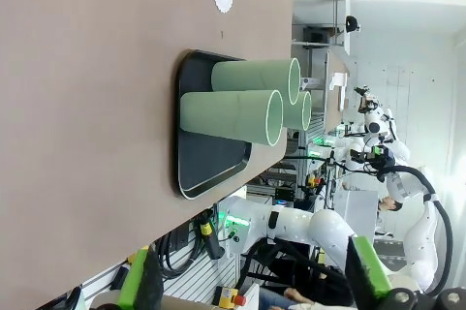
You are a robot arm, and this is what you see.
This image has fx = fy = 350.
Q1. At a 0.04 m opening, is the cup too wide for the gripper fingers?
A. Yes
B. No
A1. A

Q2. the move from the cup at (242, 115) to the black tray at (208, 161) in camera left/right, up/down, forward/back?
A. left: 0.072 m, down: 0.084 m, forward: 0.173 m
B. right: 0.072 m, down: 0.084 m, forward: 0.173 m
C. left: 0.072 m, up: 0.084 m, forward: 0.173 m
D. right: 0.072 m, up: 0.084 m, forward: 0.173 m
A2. A

